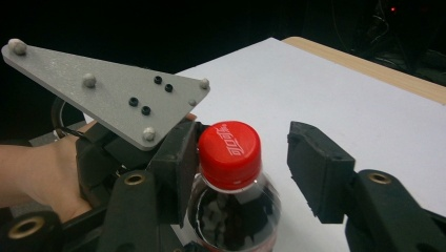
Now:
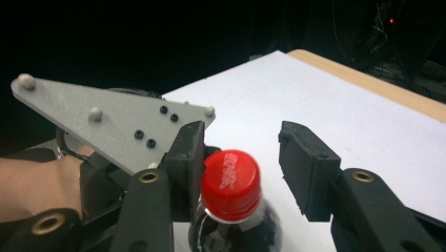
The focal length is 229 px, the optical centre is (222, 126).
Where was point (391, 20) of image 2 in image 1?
[393, 8]
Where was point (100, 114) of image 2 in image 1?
moved
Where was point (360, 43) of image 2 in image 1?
[360, 33]
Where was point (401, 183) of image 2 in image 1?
[399, 169]
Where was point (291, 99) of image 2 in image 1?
[284, 85]
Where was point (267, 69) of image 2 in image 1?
[260, 56]
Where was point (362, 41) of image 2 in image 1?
[362, 31]
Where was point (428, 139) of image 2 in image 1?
[429, 123]
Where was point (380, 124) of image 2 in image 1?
[377, 108]
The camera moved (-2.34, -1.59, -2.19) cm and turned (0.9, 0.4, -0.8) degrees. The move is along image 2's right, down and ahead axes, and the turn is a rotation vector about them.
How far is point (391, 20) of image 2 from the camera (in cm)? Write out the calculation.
In image 1: (393, 8)
Lens distortion: small
Without the rotation = (393, 8) rotated by (-0.9, -0.4, 0.8) degrees = (391, 15)
Shift in y = 15 - 20 = -5 px, too small to triangulate
Depth by eye: about 145.9 cm
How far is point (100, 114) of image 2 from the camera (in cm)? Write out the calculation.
In image 1: it moved, so can't triangulate
Depth by eye: about 10.0 cm
